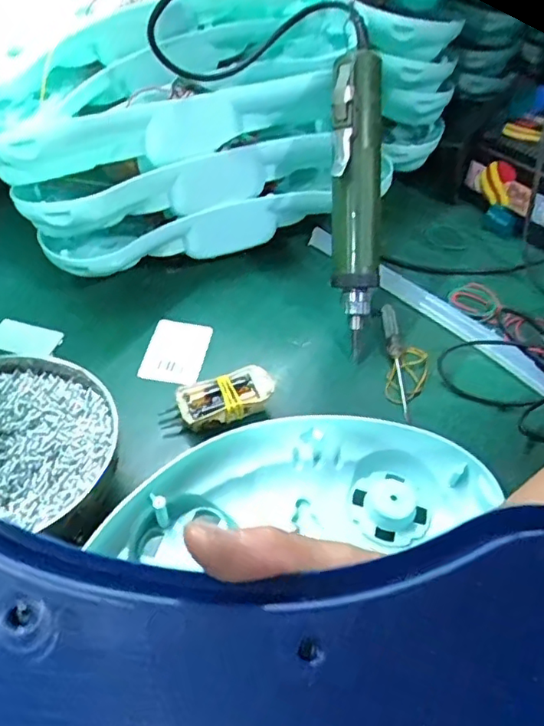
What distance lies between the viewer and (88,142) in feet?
1.448

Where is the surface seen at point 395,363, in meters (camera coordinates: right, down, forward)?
(0.108, 0.000, 0.508)

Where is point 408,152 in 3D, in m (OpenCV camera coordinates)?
(0.133, -0.204, 0.568)

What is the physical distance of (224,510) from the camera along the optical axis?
0.375 metres

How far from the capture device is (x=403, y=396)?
485mm

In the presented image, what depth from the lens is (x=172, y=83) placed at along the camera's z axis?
1.548 feet

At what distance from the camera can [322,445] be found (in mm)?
394

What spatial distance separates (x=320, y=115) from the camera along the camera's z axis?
0.467 m

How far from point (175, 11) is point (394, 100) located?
0.662ft

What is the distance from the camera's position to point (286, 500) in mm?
386

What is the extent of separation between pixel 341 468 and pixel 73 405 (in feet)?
0.617

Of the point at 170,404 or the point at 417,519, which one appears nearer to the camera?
the point at 417,519

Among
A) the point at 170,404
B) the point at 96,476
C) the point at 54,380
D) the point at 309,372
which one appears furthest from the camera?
the point at 309,372

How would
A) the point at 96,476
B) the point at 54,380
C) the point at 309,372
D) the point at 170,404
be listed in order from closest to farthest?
the point at 96,476
the point at 54,380
the point at 170,404
the point at 309,372

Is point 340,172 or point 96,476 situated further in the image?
point 340,172

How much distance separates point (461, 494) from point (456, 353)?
6.42 inches

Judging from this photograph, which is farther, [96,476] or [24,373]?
[24,373]

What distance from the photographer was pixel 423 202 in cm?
63.8

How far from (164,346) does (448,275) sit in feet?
0.955

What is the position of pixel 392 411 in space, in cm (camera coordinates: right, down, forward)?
(10.1, 4.0, 48.4)

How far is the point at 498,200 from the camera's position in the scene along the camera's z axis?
1.897ft

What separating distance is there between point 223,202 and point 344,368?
0.180 metres

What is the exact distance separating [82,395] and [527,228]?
445 mm
